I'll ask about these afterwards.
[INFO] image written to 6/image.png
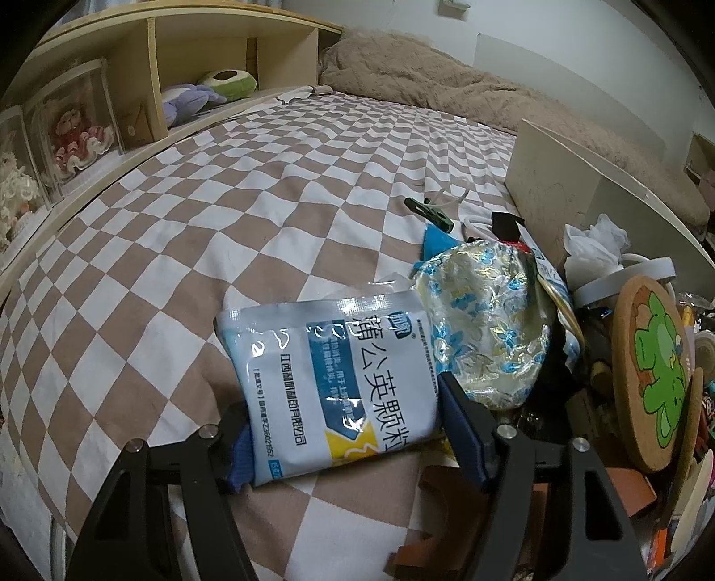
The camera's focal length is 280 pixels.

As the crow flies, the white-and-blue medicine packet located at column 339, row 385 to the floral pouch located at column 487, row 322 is 3.1 in.
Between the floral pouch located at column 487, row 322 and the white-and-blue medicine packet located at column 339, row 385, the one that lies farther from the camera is the floral pouch.
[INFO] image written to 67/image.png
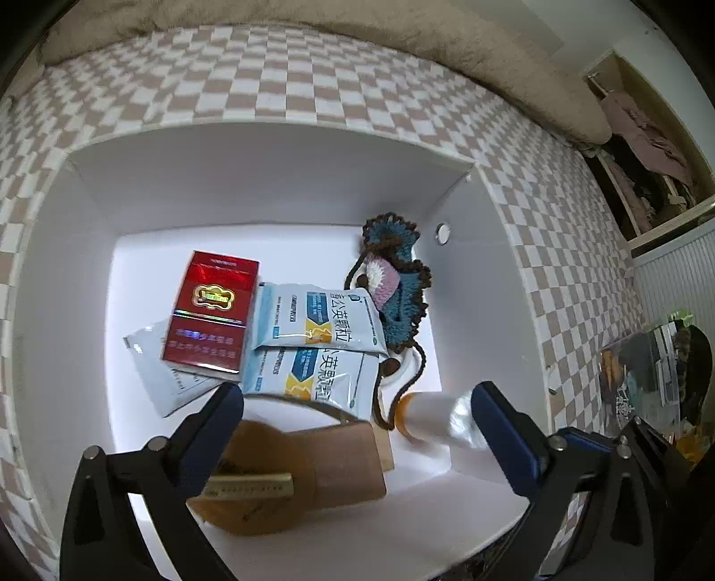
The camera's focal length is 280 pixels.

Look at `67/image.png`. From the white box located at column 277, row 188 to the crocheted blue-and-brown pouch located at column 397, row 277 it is 4.8 in.
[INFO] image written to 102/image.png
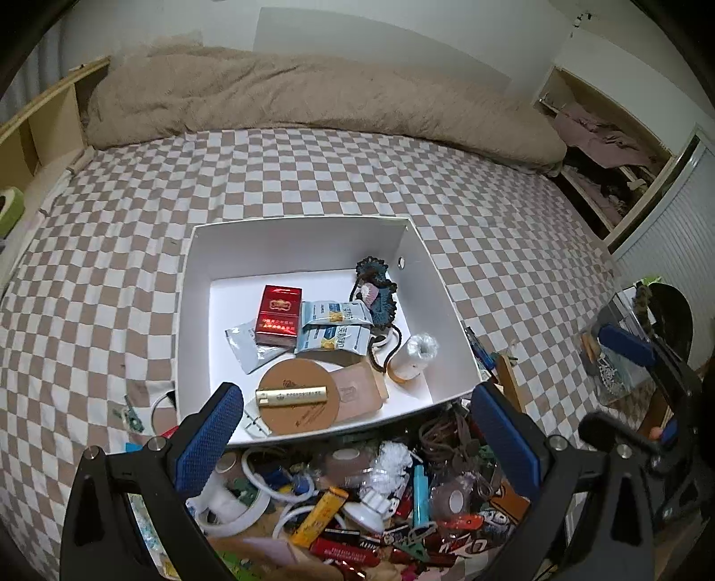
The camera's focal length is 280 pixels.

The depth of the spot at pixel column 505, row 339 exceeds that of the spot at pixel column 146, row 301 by 4.8 in.
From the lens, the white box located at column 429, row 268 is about 14.0 in away.
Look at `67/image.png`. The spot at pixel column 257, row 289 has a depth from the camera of 7.9 in.
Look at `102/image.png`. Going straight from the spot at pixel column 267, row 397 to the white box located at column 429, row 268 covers 10.2 in.
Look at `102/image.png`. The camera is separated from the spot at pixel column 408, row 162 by 28.0 in.
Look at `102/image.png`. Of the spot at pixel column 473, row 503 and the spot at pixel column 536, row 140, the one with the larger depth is the spot at pixel column 536, row 140.
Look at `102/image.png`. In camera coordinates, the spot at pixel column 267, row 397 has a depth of 11.1 in.
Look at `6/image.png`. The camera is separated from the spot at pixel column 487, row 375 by 4.5 in.
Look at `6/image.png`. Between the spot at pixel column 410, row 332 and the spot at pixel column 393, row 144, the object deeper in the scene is the spot at pixel column 393, row 144.
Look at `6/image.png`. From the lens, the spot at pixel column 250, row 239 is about 7.5 in away.
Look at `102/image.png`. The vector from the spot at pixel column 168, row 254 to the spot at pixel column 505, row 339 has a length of 24.7 in.
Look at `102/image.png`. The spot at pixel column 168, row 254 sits 15.4 in from the camera.
